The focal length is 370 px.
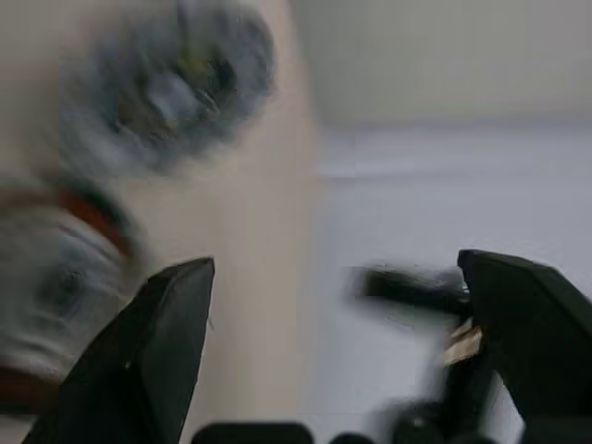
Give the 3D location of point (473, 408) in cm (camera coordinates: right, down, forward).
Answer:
(8.0, 8.3, 16.5)

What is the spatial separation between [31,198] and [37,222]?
0.011 metres

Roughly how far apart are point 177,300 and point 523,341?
0.241ft

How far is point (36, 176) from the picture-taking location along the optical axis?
0.146m

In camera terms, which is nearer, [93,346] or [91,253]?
[93,346]

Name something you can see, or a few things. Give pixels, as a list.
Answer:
- housing (55,278)

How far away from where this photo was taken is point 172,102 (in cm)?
14.5

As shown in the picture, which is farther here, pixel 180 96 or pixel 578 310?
pixel 180 96

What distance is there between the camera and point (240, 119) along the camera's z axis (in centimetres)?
17.4

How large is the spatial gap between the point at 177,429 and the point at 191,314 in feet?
0.080

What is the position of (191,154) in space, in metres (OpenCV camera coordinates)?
(-0.049, -0.033, 0.168)

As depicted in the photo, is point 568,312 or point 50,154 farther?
point 50,154

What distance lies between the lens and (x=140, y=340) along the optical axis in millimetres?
63

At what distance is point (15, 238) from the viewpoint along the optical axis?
128mm

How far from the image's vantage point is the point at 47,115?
0.156 m

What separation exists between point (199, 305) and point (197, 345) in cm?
1.0

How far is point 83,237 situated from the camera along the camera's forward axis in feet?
0.476

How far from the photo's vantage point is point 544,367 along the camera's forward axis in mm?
70
